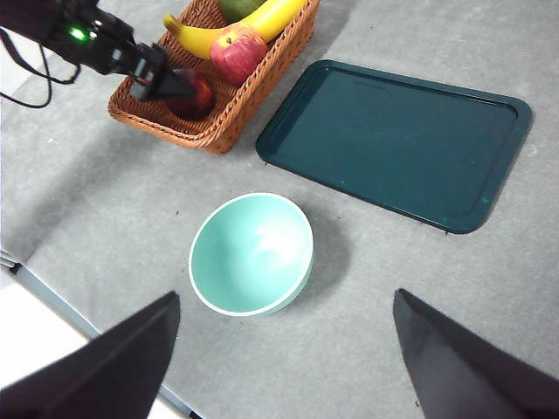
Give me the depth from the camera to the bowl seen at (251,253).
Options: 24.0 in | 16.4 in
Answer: 16.4 in
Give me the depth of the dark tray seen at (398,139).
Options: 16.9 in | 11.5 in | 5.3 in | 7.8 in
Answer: 16.9 in
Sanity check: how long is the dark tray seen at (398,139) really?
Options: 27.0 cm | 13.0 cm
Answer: 27.0 cm
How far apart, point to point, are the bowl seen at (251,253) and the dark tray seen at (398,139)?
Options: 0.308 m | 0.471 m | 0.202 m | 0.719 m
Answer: 0.202 m
